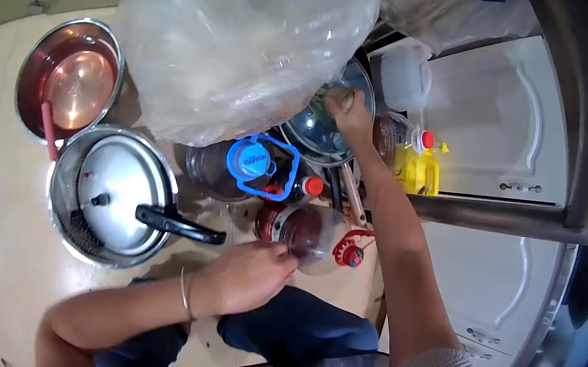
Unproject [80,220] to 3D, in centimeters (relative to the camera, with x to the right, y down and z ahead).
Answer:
(-51.1, 9.7, 41.7)

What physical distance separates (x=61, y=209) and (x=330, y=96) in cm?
62.8

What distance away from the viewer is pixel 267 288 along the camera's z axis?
23.6cm

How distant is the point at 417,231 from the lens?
0.305 m

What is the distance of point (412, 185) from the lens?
26.53 inches

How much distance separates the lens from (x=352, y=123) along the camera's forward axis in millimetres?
398

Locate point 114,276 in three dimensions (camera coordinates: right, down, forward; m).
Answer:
(-0.485, 0.267, 0.500)

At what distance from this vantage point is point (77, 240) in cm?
37.8

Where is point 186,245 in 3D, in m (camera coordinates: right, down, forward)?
(-0.279, 0.166, 0.584)

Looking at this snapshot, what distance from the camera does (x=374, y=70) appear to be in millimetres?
735

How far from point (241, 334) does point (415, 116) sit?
0.860 metres

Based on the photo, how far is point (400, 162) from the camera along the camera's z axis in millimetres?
656

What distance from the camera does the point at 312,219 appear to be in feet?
1.833

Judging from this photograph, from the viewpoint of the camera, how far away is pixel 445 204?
1.228 feet
